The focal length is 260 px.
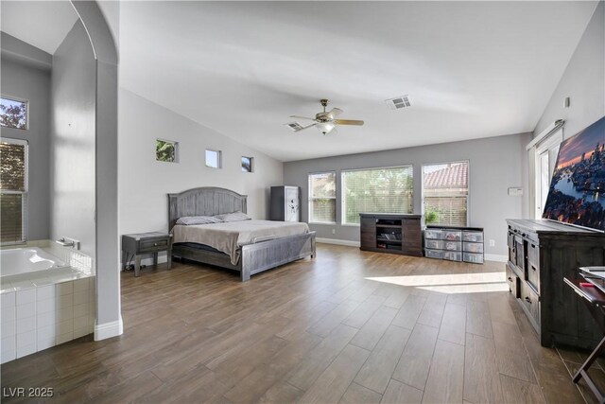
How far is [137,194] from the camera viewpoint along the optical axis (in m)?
4.68

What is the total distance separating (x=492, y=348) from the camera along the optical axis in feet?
6.78

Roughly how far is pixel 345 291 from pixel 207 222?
10.8 feet

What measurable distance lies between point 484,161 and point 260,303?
5.10m

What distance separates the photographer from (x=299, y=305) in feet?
9.70

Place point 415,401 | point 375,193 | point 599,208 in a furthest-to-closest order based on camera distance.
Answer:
point 375,193, point 599,208, point 415,401

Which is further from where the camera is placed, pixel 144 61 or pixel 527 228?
pixel 144 61

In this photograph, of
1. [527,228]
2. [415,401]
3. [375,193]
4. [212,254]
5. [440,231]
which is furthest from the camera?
[375,193]

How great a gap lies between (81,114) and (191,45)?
1438mm

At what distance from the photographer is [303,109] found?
4.41 metres

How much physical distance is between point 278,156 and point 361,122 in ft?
13.5

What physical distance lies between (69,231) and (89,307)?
50.9 inches

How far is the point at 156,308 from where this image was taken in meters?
2.87

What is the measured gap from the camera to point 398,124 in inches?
187

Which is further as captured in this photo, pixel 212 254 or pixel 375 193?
pixel 375 193

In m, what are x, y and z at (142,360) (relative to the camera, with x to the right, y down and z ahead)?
(-1.21, 1.20, 1.93)

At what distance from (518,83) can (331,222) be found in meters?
4.98

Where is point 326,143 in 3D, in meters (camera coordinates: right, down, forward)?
(0.58, -1.40, 6.11)

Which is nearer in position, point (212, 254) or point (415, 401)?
point (415, 401)

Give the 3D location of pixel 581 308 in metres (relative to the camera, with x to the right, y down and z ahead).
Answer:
(2.20, 0.84, 2.01)

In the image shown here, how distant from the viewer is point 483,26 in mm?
2354

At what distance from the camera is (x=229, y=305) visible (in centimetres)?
297

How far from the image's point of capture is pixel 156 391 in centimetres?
161
